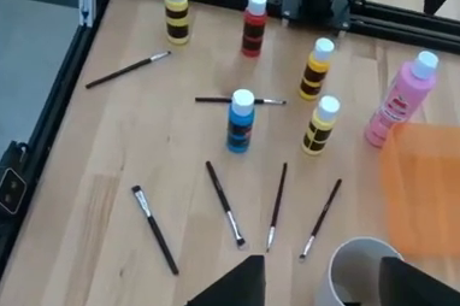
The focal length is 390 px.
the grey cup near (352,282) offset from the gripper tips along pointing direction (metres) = 0.322
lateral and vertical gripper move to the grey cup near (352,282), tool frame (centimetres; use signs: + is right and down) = 6.5, 20.0
